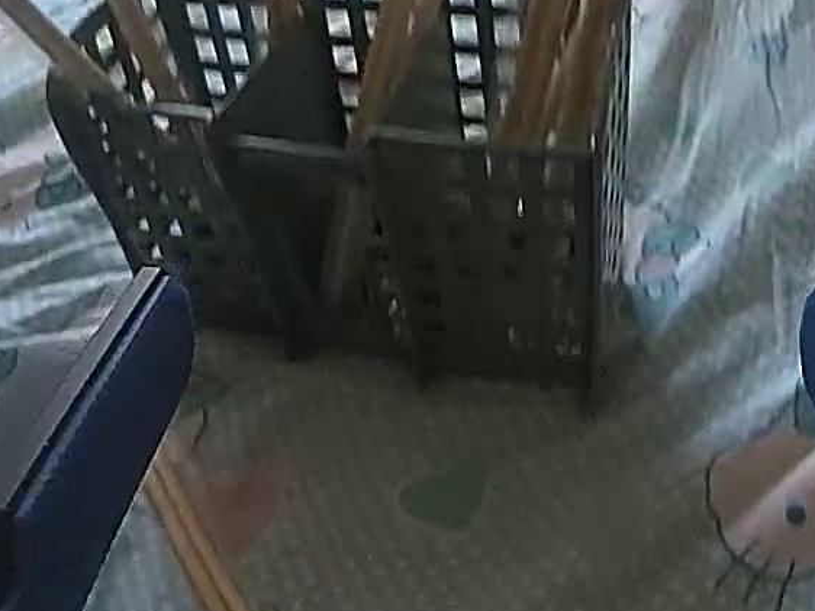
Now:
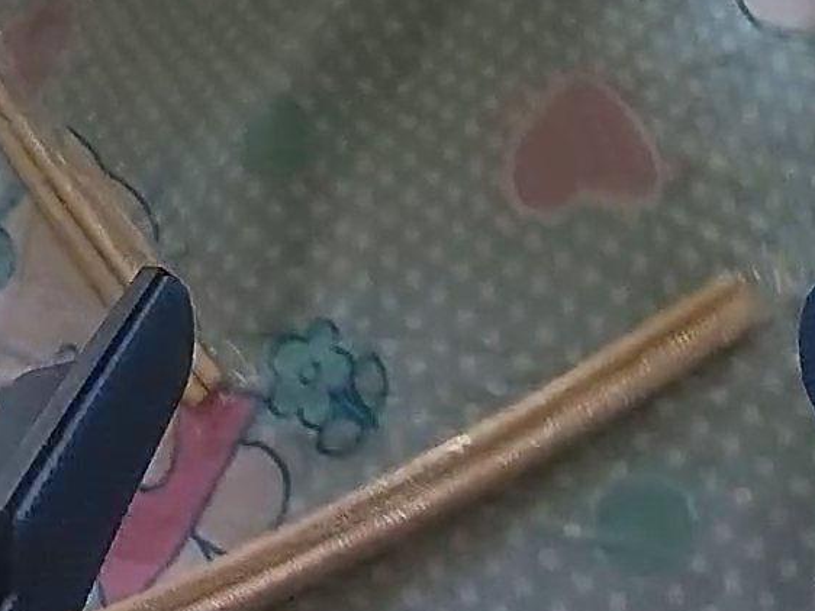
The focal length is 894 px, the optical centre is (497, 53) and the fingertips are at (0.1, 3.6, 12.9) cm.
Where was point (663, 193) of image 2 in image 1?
out of view
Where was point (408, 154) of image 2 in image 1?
out of view
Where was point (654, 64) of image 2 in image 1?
out of view
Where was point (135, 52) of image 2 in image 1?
[340, 557]
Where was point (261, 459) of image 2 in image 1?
out of view
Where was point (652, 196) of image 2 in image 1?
out of view
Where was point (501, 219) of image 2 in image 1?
out of view
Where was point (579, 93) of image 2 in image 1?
out of view
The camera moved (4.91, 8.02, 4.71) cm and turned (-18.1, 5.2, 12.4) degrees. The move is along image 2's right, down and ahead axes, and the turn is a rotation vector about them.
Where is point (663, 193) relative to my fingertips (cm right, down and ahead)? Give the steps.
Match in image 1: out of view, so can't triangulate
Estimated depth ≈ 16.8 cm
Right of the camera = (x − centre x) × depth / focal length = (663 − 497) × 16.8 / 894 = 3.1 cm
Down from the camera = (y − centre y) × depth / focal length = (193 − 53) × 16.8 / 894 = 2.6 cm
From the fingertips = (right, down, depth) − fingertips = (3.1, 2.6, 16.8) − (0.1, 3.6, 12.9) = (3.0, -1.0, 3.9) cm
Between the fingers? no
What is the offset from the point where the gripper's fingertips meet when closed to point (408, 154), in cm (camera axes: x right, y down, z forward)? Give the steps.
Match in image 1: out of view, so can't triangulate
Estimated depth ≈ 18.2 cm
Right of the camera = (x − centre x) × depth / focal length = (408 − 497) × 18.2 / 894 = -1.8 cm
Down from the camera = (y − centre y) × depth / focal length = (154 − 53) × 18.2 / 894 = 2.1 cm
From the fingertips = (right, down, depth) − fingertips = (-1.8, 2.1, 18.2) − (0.1, 3.6, 12.9) = (-1.9, -1.5, 5.3) cm
Between the fingers? no
